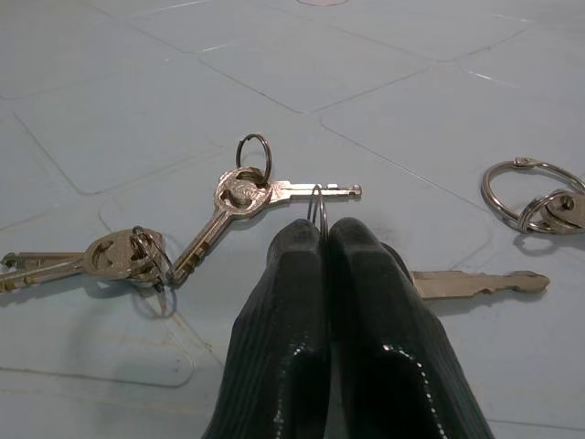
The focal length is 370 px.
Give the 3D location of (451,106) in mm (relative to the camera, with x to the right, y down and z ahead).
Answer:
(81, -54, 190)

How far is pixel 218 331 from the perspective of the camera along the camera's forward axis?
3.94 inches

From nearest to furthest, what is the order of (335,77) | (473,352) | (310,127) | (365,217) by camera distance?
(473,352) → (365,217) → (310,127) → (335,77)

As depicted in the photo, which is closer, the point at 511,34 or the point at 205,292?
the point at 205,292

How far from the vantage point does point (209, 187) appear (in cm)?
14.4

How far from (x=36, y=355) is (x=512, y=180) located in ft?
0.546

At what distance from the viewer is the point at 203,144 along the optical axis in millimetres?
166

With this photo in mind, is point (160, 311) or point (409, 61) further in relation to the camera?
point (409, 61)

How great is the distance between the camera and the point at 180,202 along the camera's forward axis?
137 mm

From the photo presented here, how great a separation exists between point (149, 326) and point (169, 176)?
67mm

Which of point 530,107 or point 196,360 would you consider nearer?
point 196,360

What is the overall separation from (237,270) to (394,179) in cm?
7.2

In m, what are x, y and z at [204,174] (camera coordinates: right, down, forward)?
(-0.035, -0.016, 0.150)

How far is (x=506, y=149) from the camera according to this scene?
0.160 m

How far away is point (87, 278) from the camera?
0.115 metres

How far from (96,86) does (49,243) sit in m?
0.128

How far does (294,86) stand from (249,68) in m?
0.039

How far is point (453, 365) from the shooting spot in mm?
64

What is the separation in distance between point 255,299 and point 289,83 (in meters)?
0.165

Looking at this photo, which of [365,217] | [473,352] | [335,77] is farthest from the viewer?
[335,77]

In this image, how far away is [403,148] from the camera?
0.162 metres

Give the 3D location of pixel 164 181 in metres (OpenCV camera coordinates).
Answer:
(-0.051, -0.012, 0.147)

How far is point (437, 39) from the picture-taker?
261 millimetres
